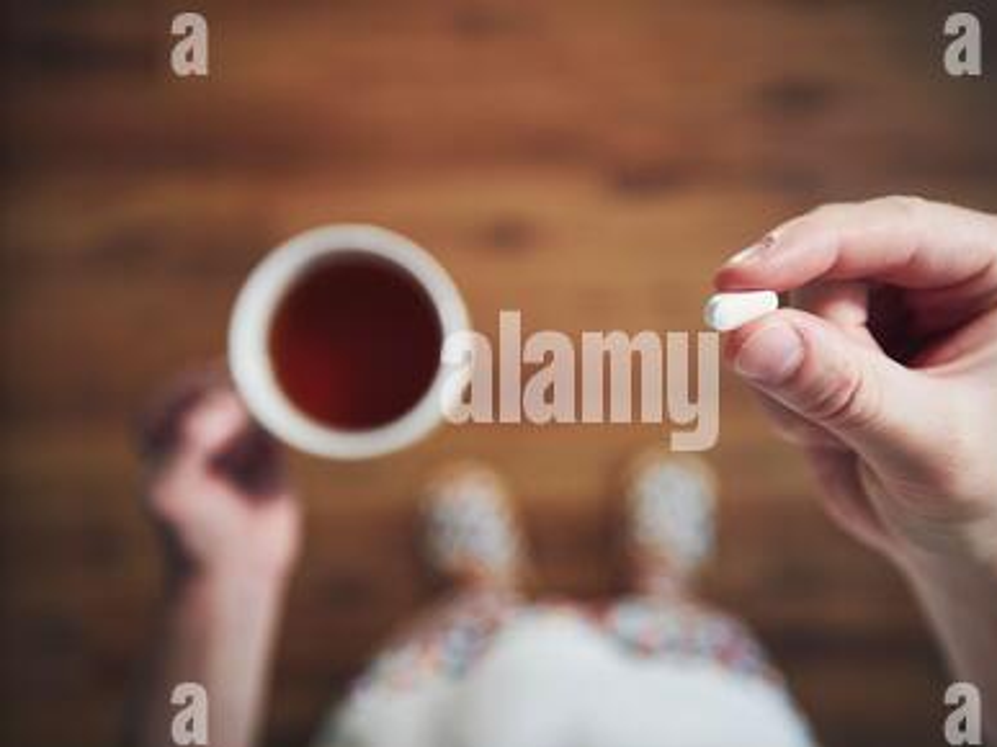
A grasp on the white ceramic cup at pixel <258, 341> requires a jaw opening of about three inches.
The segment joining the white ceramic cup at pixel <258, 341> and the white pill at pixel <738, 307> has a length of seven inches.
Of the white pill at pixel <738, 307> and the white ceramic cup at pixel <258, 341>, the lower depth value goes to the white pill.
